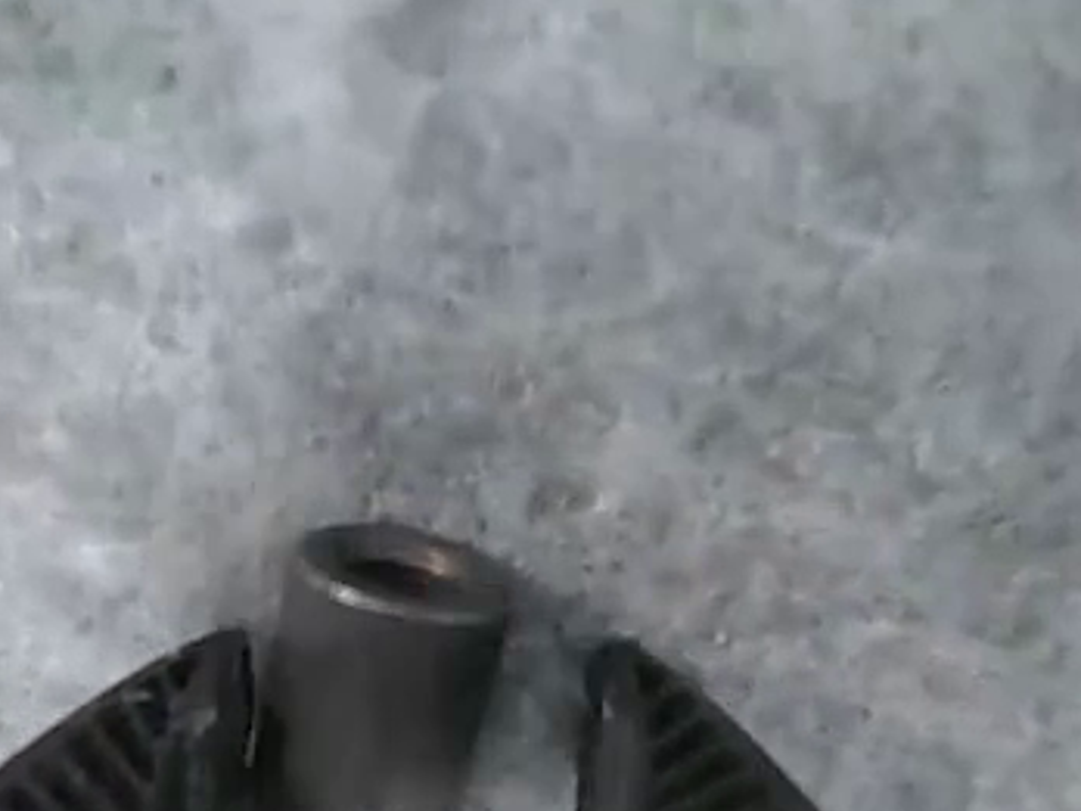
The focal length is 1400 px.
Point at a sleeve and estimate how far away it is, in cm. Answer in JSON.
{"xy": [361, 769], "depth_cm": 11.0}
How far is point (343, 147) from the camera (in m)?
0.108
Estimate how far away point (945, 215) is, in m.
0.109
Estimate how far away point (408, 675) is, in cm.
10.7
